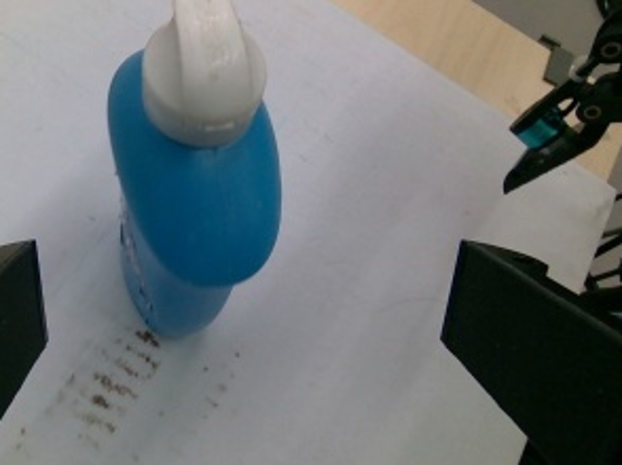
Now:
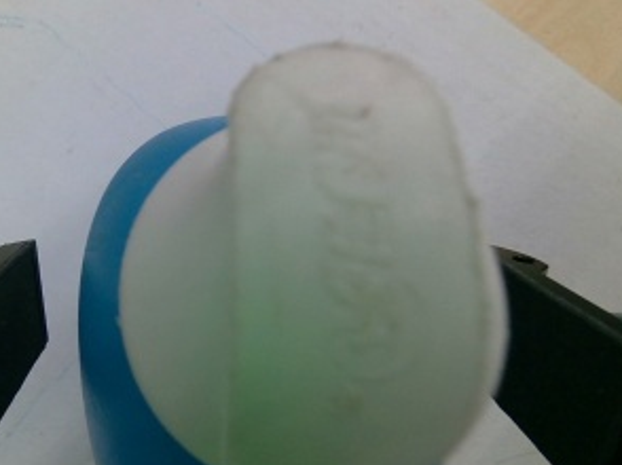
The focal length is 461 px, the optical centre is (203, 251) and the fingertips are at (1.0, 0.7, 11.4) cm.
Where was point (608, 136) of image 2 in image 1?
[426, 89]
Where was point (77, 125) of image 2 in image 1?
[42, 109]
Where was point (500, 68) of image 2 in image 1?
[350, 48]
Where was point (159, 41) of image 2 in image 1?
[99, 43]
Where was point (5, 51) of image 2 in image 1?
out of view
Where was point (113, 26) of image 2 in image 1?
[61, 34]
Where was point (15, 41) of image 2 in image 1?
out of view
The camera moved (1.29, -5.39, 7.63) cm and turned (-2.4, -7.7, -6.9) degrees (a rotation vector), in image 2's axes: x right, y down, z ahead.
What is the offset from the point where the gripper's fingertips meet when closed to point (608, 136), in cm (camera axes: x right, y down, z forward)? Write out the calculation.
Match in image 1: (426, 89)
Lens distortion: small
Corrected for the turn = (426, 89) rotated by (2.4, 7.7, 6.9) degrees = (534, 87)
Parallax in x = 534 - 608 = -74 px
Pixels from centre = 534 - 203 = 331 px
Depth = (focal length * move right - pixels from centre * move ahead) / parallax = (461 * 1.29 - 331 * 7.63) / (-74) = (594.69 - 2525.53) / (-74) = -1930.84 / (-74) = 26.1 cm
Right of the camera ≈ 23.2 cm
Down from the camera ≈ -6.6 cm
Offset = (right, down, depth) - fingertips = (23.2, -6.6, 26.1) - (1.0, 0.7, 11.4) = (22.2, -7.3, 14.7) cm
If I closed now, would that point be between the fingertips? no
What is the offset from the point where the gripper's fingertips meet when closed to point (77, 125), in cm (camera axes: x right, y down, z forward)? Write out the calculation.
Match in image 1: (42, 109)
Lens distortion: small
Corrected for the turn = (42, 109) rotated by (2.4, 7.7, 6.9) degrees = (126, 78)
Parallax in x = 126 - 77 = 49 px
Pixels from centre = 126 - 203 = -77 px
Depth = (focal length * move right - pixels from centre * move ahead) / parallax = (461 * 1.29 - (-77) * 7.63) / 49 = (594.69 - (-587.51)) / 49 = 1182.2 / 49 = 24.1 cm
Right of the camera = (x - centre x) * depth / focal length = (77 - 203) * 24.1 / 461 = -6.6 cm
Down from the camera = (y - centre y) * depth / focal length = (125 - 251) * 24.1 / 461 = -6.6 cm
Offset = (right, down, depth) - fingertips = (-6.6, -6.6, 24.1) - (1.0, 0.7, 11.4) = (-7.6, -7.3, 12.7) cm
If I closed now, would that point be between the fingertips? no
